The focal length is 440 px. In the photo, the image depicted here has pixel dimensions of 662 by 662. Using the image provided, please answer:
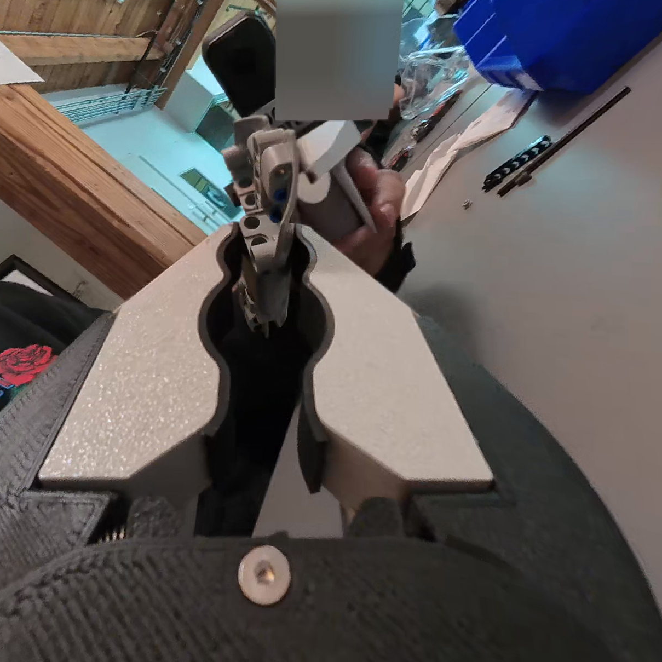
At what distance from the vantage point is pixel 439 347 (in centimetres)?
9.2

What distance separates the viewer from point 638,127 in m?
0.254

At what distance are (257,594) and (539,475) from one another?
4.3cm

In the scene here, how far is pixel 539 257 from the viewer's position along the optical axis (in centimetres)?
24.7

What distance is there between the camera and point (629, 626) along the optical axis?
60 mm

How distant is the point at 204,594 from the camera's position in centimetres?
5.1

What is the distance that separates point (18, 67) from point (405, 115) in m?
0.882

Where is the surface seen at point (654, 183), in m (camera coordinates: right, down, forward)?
(0.141, -0.069, 0.213)

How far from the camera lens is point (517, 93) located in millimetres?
473

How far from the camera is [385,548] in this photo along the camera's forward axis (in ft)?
0.190

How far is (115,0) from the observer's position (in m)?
3.514

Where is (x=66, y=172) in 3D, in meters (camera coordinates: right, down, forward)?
(-0.536, -0.322, 0.781)

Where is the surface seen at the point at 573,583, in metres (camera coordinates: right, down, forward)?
(0.028, 0.029, 0.063)

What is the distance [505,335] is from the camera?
8.86 inches
